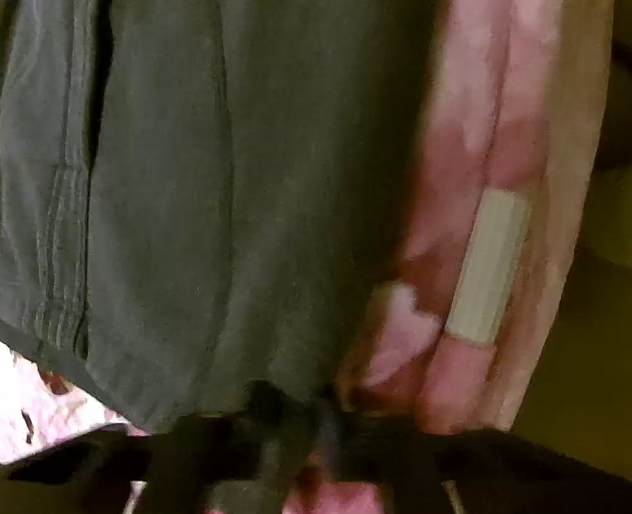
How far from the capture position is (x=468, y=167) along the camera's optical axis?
14.8 cm

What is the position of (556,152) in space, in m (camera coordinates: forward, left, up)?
(0.142, -0.081, 0.036)

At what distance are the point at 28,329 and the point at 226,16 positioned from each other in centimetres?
20.9

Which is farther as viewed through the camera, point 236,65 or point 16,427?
point 16,427

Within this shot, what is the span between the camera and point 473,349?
152mm

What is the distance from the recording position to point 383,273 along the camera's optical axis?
0.160 metres

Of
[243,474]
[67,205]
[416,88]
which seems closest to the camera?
[243,474]

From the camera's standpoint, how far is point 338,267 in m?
0.156

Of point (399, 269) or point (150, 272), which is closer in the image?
point (399, 269)

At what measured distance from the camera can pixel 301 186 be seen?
16.0 cm

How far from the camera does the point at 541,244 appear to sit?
148mm

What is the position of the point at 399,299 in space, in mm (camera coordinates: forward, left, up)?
(158, -28, -14)

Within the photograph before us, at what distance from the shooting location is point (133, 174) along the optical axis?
200 millimetres

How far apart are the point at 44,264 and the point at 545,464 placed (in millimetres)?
252

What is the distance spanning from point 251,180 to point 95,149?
0.323 ft

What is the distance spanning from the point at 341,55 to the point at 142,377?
0.159m

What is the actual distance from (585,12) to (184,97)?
0.537 ft

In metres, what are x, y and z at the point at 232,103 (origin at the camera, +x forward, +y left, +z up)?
(0.175, 0.032, 0.060)

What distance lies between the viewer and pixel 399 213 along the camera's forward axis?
6.16 inches

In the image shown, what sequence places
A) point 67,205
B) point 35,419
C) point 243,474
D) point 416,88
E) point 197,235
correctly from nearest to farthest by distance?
point 243,474
point 416,88
point 197,235
point 67,205
point 35,419

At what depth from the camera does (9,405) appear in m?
0.312

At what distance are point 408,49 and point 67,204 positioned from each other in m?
0.183
